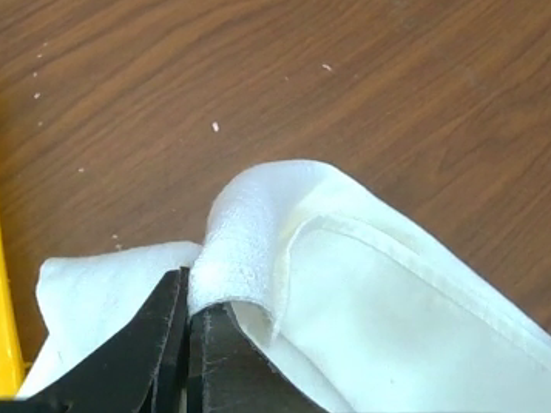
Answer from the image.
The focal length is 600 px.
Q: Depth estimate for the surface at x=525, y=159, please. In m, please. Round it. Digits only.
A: 0.41
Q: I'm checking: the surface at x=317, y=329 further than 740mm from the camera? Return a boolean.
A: False
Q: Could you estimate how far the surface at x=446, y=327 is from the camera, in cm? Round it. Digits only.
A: 30
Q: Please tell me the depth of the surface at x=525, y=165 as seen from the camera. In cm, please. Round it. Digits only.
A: 41
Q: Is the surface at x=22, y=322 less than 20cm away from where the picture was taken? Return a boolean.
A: False
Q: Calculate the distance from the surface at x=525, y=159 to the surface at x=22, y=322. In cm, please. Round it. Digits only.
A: 33
